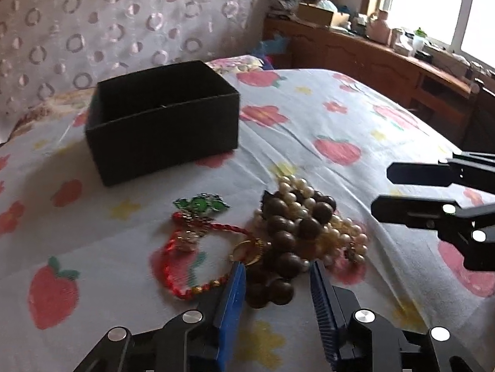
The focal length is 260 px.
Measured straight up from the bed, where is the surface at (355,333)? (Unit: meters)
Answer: about 0.058m
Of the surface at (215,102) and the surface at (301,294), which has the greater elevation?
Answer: the surface at (215,102)
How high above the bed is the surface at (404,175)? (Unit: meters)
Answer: about 0.029m
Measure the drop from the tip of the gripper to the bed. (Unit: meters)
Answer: about 0.017m
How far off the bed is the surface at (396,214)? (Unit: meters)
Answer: about 0.037m
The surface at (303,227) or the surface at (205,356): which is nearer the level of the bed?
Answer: the surface at (303,227)
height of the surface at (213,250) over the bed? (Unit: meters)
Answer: about 0.000m
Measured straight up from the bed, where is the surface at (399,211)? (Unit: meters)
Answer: about 0.039m
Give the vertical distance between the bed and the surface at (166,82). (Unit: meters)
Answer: about 0.038m
